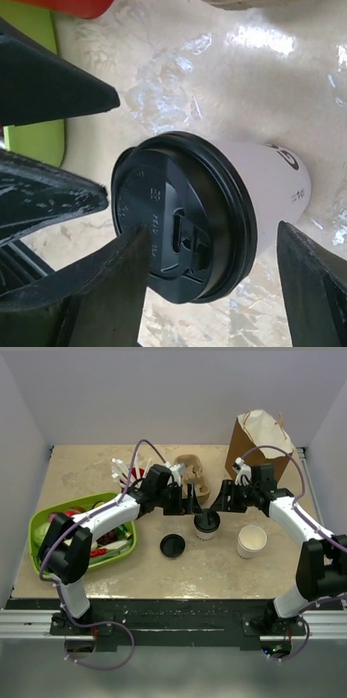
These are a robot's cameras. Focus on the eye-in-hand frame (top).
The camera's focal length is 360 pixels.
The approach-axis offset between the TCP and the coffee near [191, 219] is 0.9 centimeters.
